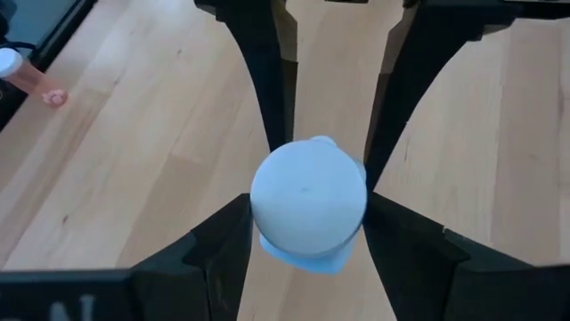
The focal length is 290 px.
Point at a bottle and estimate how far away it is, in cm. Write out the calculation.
Position in the image: (20, 74)
Edge pixels: (23, 91), (36, 69)
Size in pixels = √((36 − 23)² + (91 − 69)²) = 26 px
Physical size ≈ 2.5 cm
Distance from the camera = focal length × physical size / size in pixels = 290 × 2.5 / 26 = 27.9 cm
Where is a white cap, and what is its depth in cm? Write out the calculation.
Position in the image: (307, 195)
Edge pixels: (256, 223), (361, 171)
Size in pixels = √((361 − 256)² + (223 − 171)²) = 117 px
Physical size ≈ 3.8 cm
Distance from the camera = focal length × physical size / size in pixels = 290 × 3.8 / 117 = 9.4 cm
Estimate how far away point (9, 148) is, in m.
0.288
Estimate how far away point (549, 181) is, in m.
0.236
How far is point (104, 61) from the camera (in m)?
0.321
